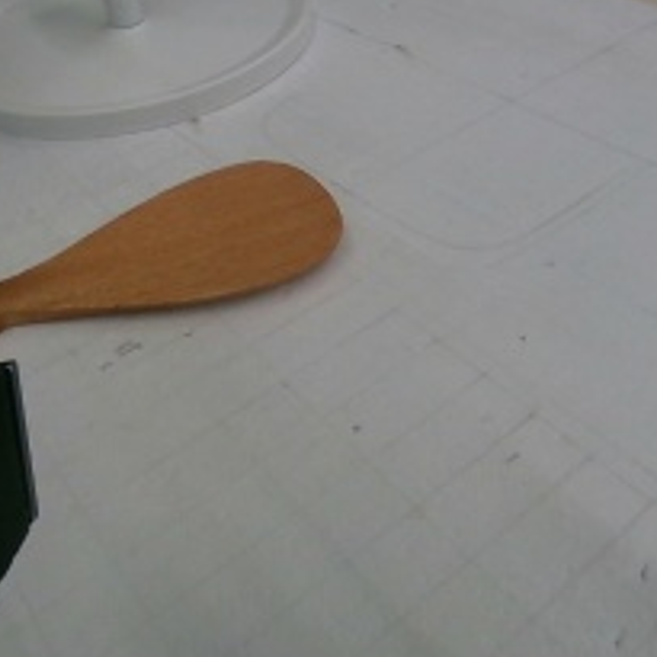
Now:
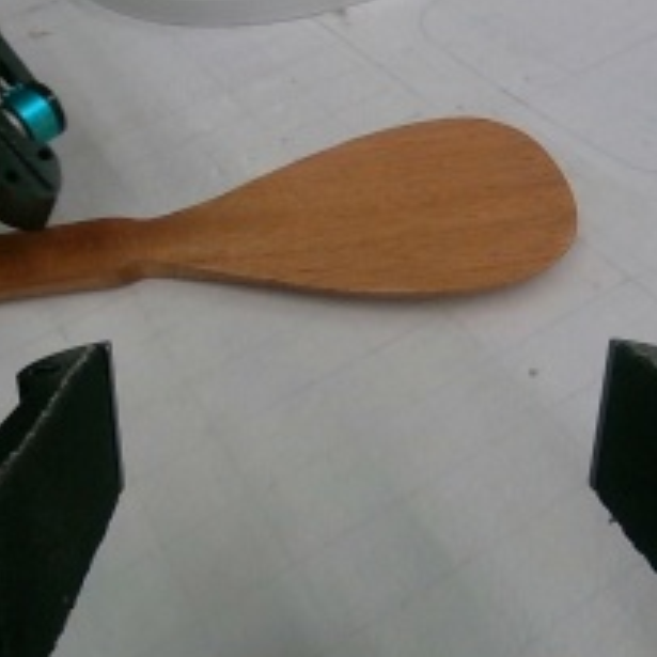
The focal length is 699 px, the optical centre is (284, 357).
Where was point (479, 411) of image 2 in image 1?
[309, 466]
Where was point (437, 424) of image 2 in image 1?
[274, 481]
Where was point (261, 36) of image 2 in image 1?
[123, 145]
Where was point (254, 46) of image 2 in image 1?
[117, 154]
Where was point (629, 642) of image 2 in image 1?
[433, 651]
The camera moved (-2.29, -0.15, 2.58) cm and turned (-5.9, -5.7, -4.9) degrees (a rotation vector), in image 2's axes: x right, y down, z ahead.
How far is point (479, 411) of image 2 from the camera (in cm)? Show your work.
In image 1: (309, 466)
Lens distortion: small
With the camera's turn undone = (309, 466) rotated by (5.9, 5.7, 4.9) degrees = (372, 398)
Shift in x = 372 - 479 = -107 px
Pixels from centre = 372 - 284 = 88 px
Depth = (focal length · move right - pixels from centre · move ahead) / shift = (699 · (-2.29) - 88 · 2.58) / (-107) = (-1600.71 - 227.04) / (-107) = -1827.75 / (-107) = 17.1 cm
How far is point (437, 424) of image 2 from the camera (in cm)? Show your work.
In image 1: (274, 481)
Lens distortion: small
With the camera's turn undone = (274, 481) rotated by (5.9, 5.7, 4.9) degrees = (336, 410)
Shift in x = 336 - 437 = -101 px
Pixels from centre = 336 - 284 = 52 px
Depth = (focal length · move right - pixels from centre · move ahead) / shift = (699 · (-2.29) - 52 · 2.58) / (-101) = (-1600.71 - 134.16) / (-101) = -1734.87 / (-101) = 17.2 cm
